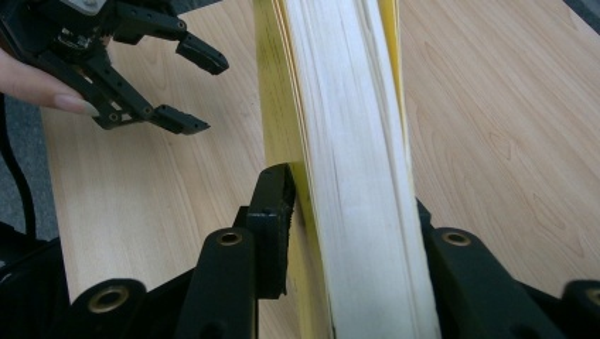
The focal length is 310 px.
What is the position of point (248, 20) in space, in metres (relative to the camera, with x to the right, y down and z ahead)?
(-0.060, -0.176, 0.363)

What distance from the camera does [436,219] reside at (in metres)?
0.273

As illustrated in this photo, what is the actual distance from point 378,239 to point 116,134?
32.1 cm

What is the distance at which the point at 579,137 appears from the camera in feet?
0.985

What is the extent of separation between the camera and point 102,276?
0.260 meters

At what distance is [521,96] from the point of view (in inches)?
12.52

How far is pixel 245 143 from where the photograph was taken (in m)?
0.304

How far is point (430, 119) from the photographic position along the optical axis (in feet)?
1.018

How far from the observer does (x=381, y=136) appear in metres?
0.068

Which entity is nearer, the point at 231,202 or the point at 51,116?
the point at 231,202

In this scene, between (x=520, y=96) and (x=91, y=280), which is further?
(x=520, y=96)

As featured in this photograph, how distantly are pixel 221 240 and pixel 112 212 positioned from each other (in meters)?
0.263

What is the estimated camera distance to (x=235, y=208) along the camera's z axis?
11.05 inches

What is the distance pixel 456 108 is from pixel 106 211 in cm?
35.5

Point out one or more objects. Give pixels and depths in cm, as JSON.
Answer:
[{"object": "page block", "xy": [357, 161], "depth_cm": 6.8}]

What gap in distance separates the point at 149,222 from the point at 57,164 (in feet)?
0.382

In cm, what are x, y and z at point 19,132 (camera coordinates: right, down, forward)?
(-91.8, -12.2, 100.0)

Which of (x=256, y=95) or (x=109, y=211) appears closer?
(x=109, y=211)
